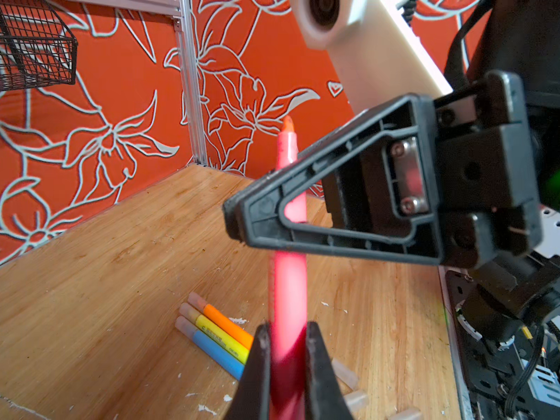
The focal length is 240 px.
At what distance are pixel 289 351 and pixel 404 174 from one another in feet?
0.245

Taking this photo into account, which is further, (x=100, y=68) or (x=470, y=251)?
(x=100, y=68)

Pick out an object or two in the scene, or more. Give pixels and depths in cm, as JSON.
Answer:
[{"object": "slim pink pen", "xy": [289, 291], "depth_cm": 8.5}, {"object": "wooden table", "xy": [87, 291], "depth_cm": 38.6}]

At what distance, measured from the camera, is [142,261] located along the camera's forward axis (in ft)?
1.435

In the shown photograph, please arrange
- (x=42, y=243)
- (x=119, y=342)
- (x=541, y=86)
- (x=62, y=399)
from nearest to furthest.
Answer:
1. (x=541, y=86)
2. (x=62, y=399)
3. (x=119, y=342)
4. (x=42, y=243)

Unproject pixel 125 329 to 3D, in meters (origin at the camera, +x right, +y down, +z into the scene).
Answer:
(-0.219, 0.157, 0.341)

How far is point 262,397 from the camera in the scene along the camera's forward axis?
6.3cm

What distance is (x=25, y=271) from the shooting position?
412 millimetres

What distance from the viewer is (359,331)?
0.351 meters

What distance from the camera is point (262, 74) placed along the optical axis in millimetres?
624

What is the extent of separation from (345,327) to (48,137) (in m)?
0.625

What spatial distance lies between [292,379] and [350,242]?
46 millimetres

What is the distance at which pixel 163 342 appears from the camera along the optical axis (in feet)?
1.076

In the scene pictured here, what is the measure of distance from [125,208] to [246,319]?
1.339ft

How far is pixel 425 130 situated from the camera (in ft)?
0.292

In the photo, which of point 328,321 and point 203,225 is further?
point 203,225

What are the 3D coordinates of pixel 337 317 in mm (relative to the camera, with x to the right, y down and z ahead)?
(89, 154, 367)

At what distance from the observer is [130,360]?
310mm
